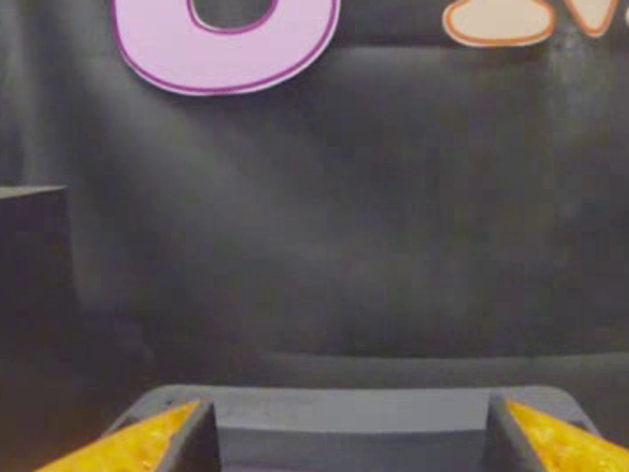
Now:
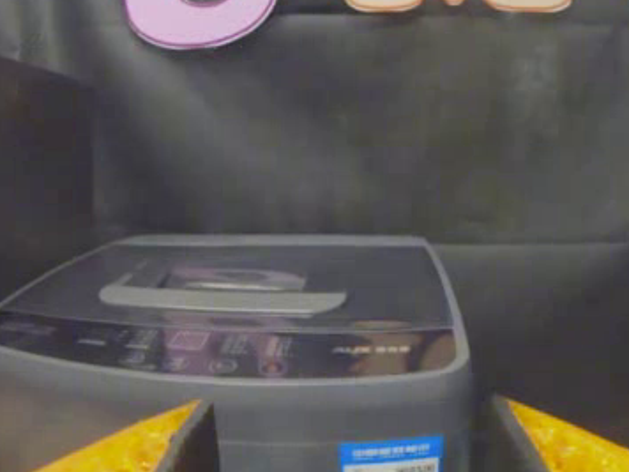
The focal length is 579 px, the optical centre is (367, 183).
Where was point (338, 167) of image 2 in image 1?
[431, 264]
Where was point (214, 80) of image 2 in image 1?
[249, 142]
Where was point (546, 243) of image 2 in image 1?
out of view
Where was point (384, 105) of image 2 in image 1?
[496, 179]
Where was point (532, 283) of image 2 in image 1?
out of view
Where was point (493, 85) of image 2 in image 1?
out of view
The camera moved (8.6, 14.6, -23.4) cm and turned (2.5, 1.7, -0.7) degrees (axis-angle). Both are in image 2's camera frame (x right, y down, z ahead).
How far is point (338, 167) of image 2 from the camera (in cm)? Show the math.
Same point in image 1: (431, 264)
Lens distortion: too large to triangulate
Depth by eye ≈ 80.8 cm
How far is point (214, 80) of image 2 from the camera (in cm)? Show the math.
Same point in image 1: (249, 142)
Lens distortion: too large to triangulate
Depth by eye ≈ 81.6 cm
